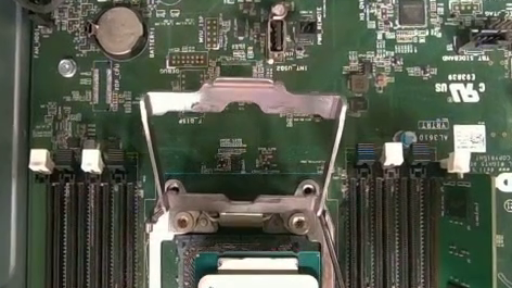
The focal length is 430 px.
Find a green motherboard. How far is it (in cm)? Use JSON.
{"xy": [212, 14], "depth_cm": 18.3}
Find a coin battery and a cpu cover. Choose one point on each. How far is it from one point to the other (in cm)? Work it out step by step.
Coin battery: at (117, 29), depth ≈ 17.8 cm
Cpu cover: at (243, 100), depth ≈ 18.2 cm
Gap across the image ≈ 6.0 cm
Depth gap = 18.2 - 17.8 = 0.4 cm
Total distance = sqrt(gap across the image^2 + depth gap^2) = sqrt(6.0^2 + 0.4^2) = 6.0 cm
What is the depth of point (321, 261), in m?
0.175
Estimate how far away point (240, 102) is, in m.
0.181
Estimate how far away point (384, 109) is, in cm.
17.9
